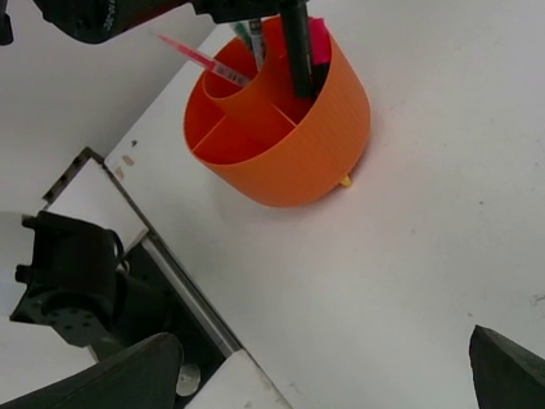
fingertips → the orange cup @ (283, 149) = 10.0 inches
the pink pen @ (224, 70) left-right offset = 3.3 inches left
